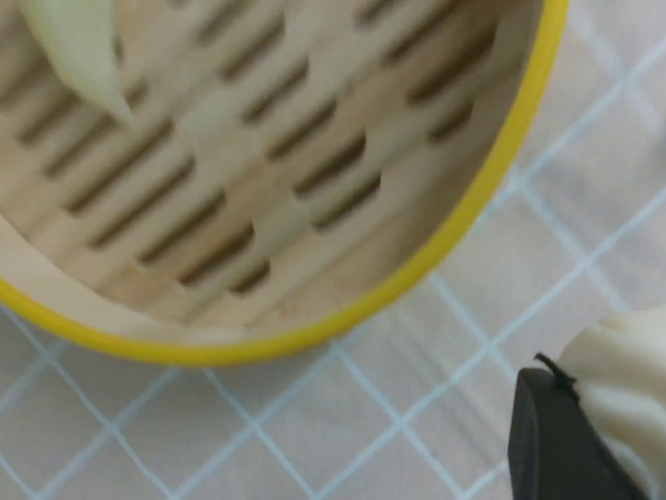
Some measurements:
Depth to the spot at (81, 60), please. Maybe 21.5 centimetres.
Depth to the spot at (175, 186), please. Maybe 22.4 centimetres.
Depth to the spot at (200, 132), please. Maybe 21.8 centimetres.
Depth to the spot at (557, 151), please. Maybe 23.1 centimetres.
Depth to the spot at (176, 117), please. Maybe 21.8 centimetres.
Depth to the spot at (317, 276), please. Maybe 21.8 centimetres.
